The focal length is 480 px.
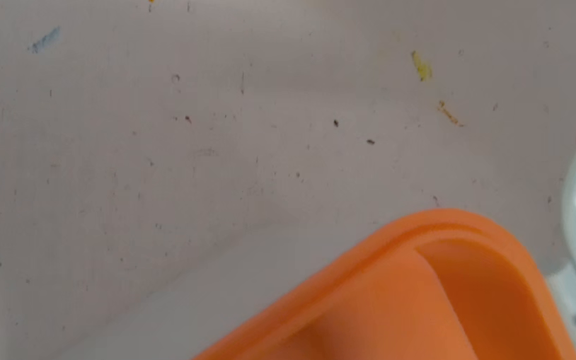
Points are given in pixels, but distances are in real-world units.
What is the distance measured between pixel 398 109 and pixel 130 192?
136mm

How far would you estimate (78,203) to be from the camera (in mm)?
188

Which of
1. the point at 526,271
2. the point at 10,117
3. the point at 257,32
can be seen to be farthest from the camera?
the point at 257,32

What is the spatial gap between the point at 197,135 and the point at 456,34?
5.78 inches

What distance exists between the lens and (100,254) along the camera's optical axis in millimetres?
190

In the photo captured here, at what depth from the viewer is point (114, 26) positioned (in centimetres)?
19.8

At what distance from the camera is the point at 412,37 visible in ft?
0.827

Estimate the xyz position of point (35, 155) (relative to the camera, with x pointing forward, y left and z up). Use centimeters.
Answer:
(18.3, 10.3, 0.9)

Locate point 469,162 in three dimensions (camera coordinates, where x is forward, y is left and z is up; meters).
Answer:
(0.259, -0.092, 0.008)

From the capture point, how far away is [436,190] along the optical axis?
25.1cm

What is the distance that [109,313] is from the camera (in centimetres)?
19.0

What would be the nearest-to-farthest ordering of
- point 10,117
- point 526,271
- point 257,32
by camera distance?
point 526,271
point 10,117
point 257,32

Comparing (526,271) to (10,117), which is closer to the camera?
(526,271)

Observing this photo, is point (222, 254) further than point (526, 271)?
Yes

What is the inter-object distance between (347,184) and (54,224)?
5.28 inches

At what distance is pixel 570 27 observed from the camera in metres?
0.292

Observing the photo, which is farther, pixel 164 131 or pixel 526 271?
pixel 164 131

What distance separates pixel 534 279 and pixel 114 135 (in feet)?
0.513

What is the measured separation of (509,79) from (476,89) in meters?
0.022

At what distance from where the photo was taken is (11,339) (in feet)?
0.575

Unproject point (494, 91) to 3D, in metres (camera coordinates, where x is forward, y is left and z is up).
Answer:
(0.269, -0.107, 0.043)

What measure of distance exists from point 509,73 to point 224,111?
0.523 ft

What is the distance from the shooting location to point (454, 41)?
0.858 ft
